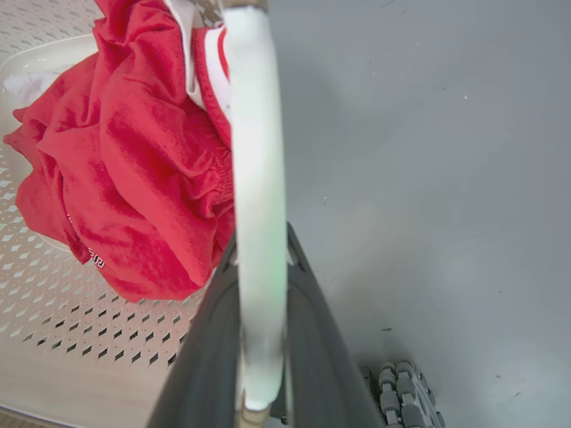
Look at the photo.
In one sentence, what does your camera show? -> It shows red and white cloth in a pale perforated basket on a grey floor, partly blocked by a long pale strip close to the camera.
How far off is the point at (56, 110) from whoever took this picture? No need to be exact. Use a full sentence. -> The photo places the point at (56, 110) at a depth of 19 cm.
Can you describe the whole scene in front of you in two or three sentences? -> A pale laundry-style basket with small diamond-shaped holes sits on the left, holding bunched-up red fabric with some white cloth. A smooth grey floor with a few specks fills the right side. A long, pale strip runs down the middle of the view close to the camera, with dark gripper parts below it.
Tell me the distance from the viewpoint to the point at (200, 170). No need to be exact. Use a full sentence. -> From the viewpoint of this photo, the point at (200, 170) is 15 cm away.
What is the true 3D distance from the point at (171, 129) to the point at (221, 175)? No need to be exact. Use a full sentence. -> The distance from the point at (171, 129) to the point at (221, 175) is 3 cm.
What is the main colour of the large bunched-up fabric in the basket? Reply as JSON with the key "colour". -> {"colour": "red"}
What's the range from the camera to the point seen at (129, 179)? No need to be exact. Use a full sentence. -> Relative to the camera, the point seen at (129, 179) sits at a depth of 15 cm.
